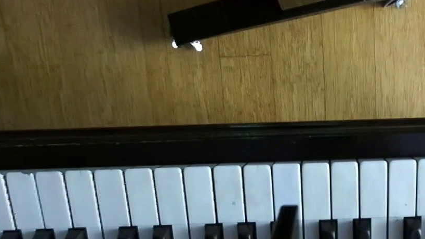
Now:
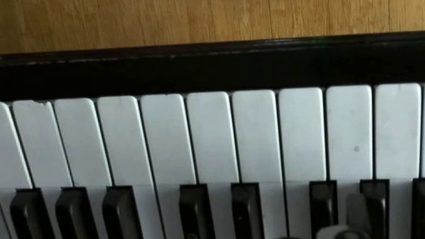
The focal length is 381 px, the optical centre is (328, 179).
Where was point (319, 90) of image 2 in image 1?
[209, 167]
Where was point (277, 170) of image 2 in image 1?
[184, 216]
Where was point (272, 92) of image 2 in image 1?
[179, 169]
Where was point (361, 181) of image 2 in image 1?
[238, 223]
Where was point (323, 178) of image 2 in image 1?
[213, 221]
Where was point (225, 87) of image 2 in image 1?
[153, 163]
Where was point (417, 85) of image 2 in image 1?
[268, 166]
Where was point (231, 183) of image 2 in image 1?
[153, 225]
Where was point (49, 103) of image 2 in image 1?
[31, 174]
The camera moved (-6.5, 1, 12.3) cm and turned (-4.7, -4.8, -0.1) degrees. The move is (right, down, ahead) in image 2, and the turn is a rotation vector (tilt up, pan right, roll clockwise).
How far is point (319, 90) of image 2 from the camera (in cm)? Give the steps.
In image 1: (209, 167)
Lens distortion: small
With the camera's turn undone = (209, 167) rotated by (4.7, 4.8, 0.1) degrees = (243, 136)
Disparity in x = 243 − 319 = -76 px
Pixels from centre = 243 − 328 = -85 px
Depth = (focal length × move right − pixels from centre × move ahead) ÷ disparity = (381 × (-6.5) − (-85) × 12.3) ÷ (-76) = (-2476.5 − (-1045.5)) ÷ (-76) = -1431 ÷ (-76) = 18.8 cm
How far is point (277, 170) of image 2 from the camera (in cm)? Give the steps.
In image 1: (184, 216)
Lens distortion: small
With the camera's turn undone = (184, 216) rotated by (4.7, 4.8, 0.1) degrees = (220, 184)
Disparity in x = 220 − 277 = -57 px
Pixels from centre = 220 − 328 = -108 px
Depth = (focal length × move right − pixels from centre × move ahead) ÷ disparity = (381 × (-6.5) − (-108) × 12.3) ÷ (-57) = (-2476.5 − (-1328.4)) ÷ (-57) = -1148.1 ÷ (-57) = 20.1 cm
